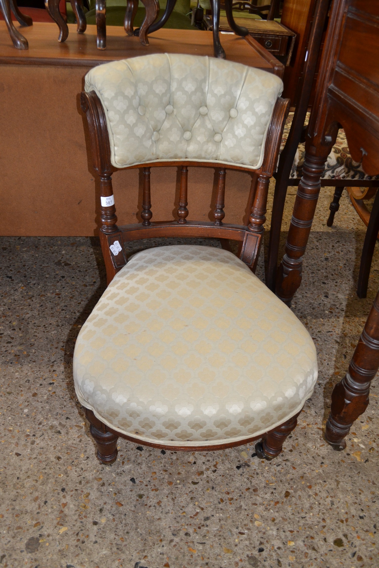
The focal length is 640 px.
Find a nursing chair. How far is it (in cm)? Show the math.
Pixel: (187, 298)
Edge pixels: (178, 57), (195, 449)
Span in the image = sqrt((195 - 178)^2 + (449 - 57)^2) = 392 px
Physical span ≈ 81.3 cm
Distance from the camera = focal length * physical span / span in the image = 640 * 81.3 / 392 = 132.7 cm
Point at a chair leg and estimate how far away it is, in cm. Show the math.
Pixel: (102, 438)
Edge pixels: (85, 406), (112, 463)
Span in the image = sqrt((112 - 85)^2 + (463 - 406)^2) = 63 px
Physical span ≈ 13.8 cm
Distance from the camera = focal length * physical span / span in the image = 640 * 13.8 / 63 = 140.2 cm
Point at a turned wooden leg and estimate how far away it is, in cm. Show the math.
Pixel: (300, 229)
Edge pixels: (284, 301), (316, 156)
Span in the image = sqrt((316 - 284)^2 + (301 - 156)^2) = 148 px
Physical span ≈ 40.3 cm
Distance from the camera = focal length * physical span / span in the image = 640 * 40.3 / 148 = 174.3 cm
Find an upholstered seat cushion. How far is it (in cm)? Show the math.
Pixel: (192, 351)
Edge pixels: (78, 339), (315, 364)
Span in the image = sqrt((315 - 78)^2 + (364 - 339)^2) = 238 px
Physical span ≈ 46.8 cm
Distance from the camera = focal length * physical span / span in the image = 640 * 46.8 / 238 = 125.8 cm
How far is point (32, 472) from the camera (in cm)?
150.4
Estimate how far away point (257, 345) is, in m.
1.272
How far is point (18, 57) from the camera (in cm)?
168.1
